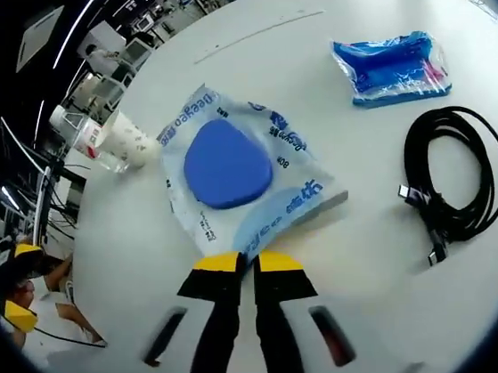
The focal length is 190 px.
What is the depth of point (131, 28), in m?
1.956
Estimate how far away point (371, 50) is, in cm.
12.2
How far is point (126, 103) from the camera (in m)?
0.520
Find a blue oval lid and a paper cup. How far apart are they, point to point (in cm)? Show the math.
Blue oval lid: at (228, 172), depth ≈ 15.6 cm
Paper cup: at (121, 139), depth ≈ 21.3 cm
Offset across the image ≈ 15.5 cm
Depth offset = 21.3 - 15.6 = 5.7 cm
Distance = sqrt(offset across the image^2 + depth offset^2) = sqrt(15.5^2 + 5.7^2) = 16.5 cm
